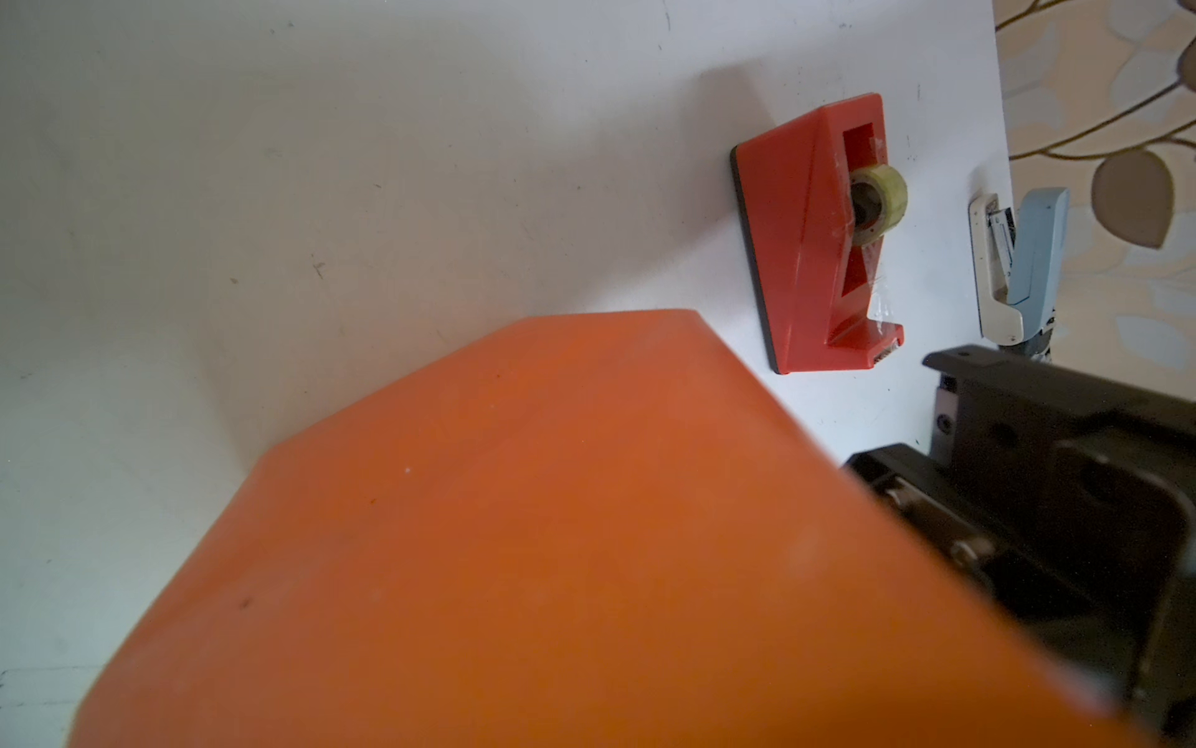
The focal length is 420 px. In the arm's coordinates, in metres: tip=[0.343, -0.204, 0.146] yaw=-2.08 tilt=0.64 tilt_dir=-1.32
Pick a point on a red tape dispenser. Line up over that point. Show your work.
Red tape dispenser: at (823, 239)
Where the gripper would land: (466, 473)
Gap right in the picture: about 0.195 m
Gap up in the picture: about 0.118 m
Picture right, in the arm's axes = (cos(yaw), sin(yaw)) = (cos(-2.08), sin(-2.08)) = (-0.487, -0.873)
Picture up, in the arm's axes = (-sin(yaw), cos(yaw)) = (0.873, -0.487)
Move = gap right * picture right + gap up * picture up = 0.195 * (-0.487, -0.873) + 0.118 * (0.873, -0.487) = (0.008, -0.228) m
Goal = tip + move = (0.343, -0.204) + (0.008, -0.228) = (0.351, -0.432) m
Length of the move = sqrt(0.008^2 + (-0.228)^2) = 0.228 m
Lined up before the move (within 0.02 m)? 0.228 >= 0.02, so no
